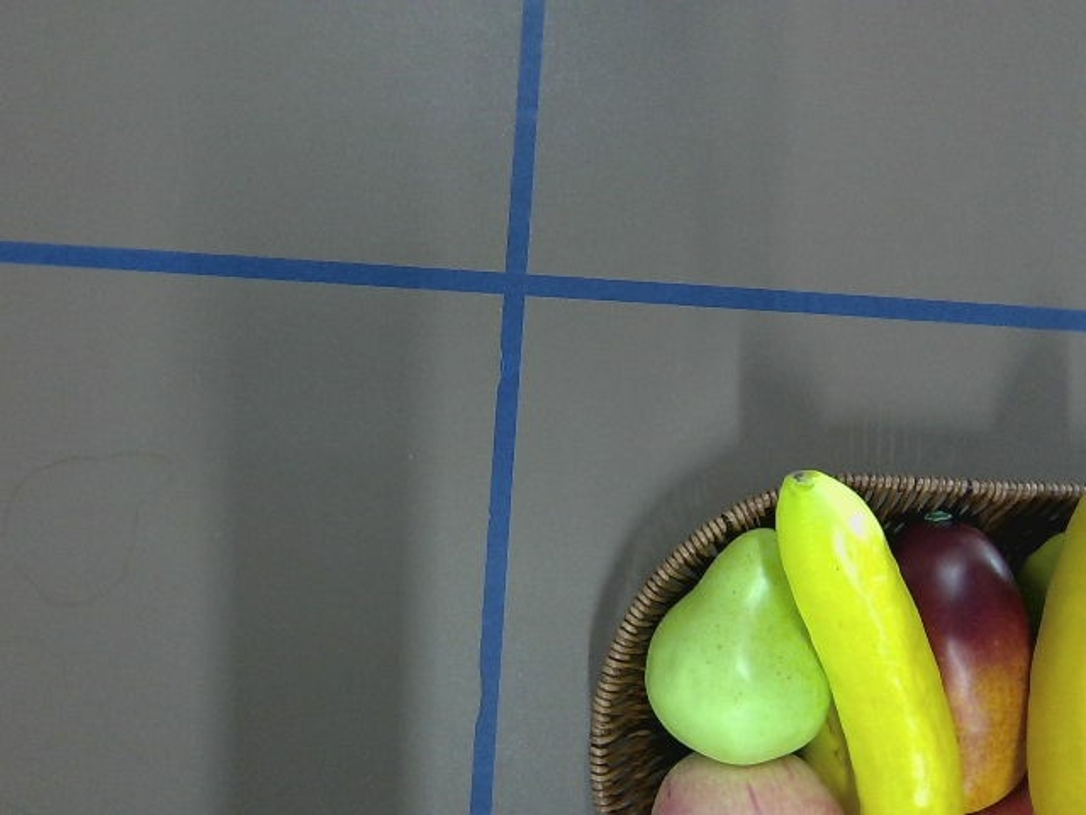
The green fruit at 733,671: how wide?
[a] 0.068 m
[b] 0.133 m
a
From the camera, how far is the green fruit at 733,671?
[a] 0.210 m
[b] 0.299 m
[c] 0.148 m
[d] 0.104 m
b
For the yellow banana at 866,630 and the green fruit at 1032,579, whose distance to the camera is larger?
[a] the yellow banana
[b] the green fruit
b
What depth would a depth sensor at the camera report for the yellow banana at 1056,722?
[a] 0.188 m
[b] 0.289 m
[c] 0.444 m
b
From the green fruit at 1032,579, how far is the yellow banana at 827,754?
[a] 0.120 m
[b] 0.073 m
a
